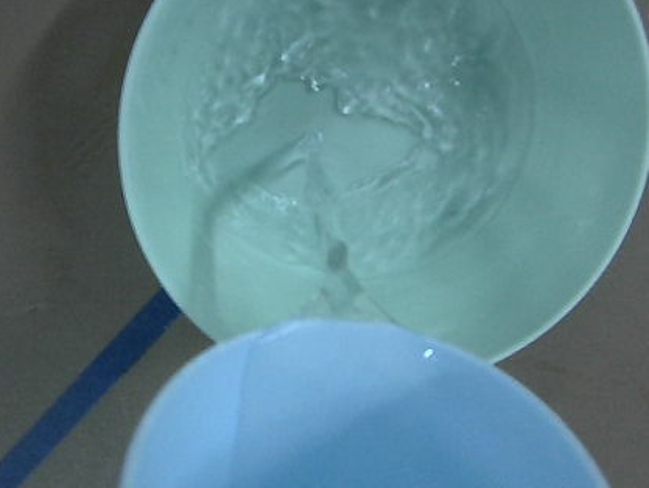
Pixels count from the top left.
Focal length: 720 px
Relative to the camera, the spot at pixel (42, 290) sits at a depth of 204 millimetres.
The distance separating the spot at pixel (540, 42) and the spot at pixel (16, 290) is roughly 157 millimetres.
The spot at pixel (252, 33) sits 182 millimetres from the camera.
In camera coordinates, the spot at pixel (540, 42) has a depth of 180 millimetres.
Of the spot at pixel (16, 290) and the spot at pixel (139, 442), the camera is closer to the spot at pixel (139, 442).
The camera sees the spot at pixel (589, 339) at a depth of 233 millimetres.
